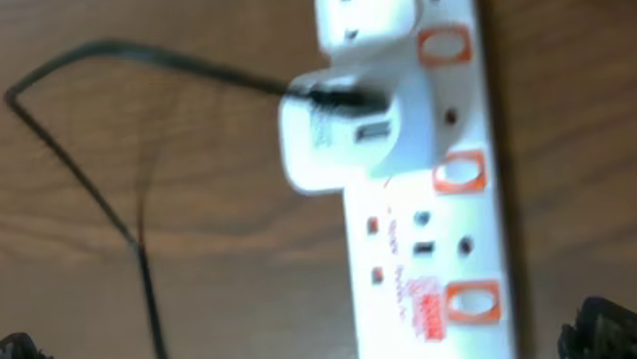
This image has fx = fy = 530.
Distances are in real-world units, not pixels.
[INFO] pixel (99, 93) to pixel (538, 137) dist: 28.1 cm.
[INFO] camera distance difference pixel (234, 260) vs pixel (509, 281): 6.7 cm.
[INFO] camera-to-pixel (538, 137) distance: 23.4 cm.
